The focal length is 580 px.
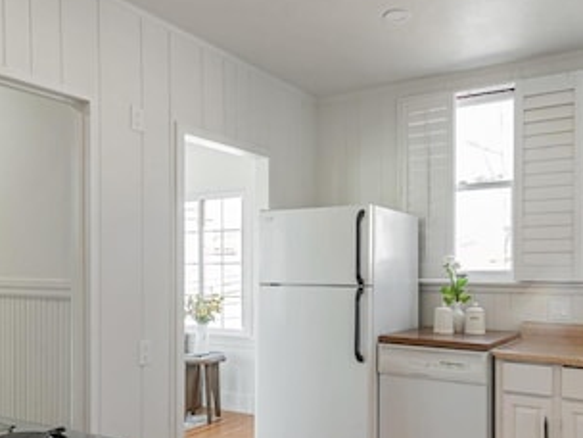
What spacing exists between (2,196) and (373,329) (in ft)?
7.17

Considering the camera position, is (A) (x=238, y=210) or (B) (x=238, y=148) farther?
(A) (x=238, y=210)

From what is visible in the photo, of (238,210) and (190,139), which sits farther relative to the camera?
(238,210)

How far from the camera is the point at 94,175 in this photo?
9.07 ft

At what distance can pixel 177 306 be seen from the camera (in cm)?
310

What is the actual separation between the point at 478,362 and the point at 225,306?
3.11 metres

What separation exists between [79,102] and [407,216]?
193 cm

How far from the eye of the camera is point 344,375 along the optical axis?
3188mm

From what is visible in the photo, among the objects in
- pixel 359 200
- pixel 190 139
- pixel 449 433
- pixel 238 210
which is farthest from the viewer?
pixel 238 210

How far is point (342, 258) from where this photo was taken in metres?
3.24

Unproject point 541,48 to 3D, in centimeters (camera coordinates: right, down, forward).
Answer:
(144, -96, 328)

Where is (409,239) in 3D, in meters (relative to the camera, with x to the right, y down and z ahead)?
(0.77, 0.14, 3.64)

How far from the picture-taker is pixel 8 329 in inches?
131

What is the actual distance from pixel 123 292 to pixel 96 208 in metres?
0.41

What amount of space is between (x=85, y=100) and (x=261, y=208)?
1348mm

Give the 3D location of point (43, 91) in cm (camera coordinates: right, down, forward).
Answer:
(-101, -51, 263)

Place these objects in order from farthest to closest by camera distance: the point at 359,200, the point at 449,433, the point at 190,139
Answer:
the point at 359,200, the point at 190,139, the point at 449,433

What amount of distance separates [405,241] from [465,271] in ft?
1.48

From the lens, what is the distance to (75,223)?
275 cm

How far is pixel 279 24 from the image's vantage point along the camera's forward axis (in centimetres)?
314

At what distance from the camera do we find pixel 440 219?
12.2 feet

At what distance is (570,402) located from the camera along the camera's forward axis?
8.19 feet

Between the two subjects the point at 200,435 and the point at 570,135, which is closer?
the point at 570,135
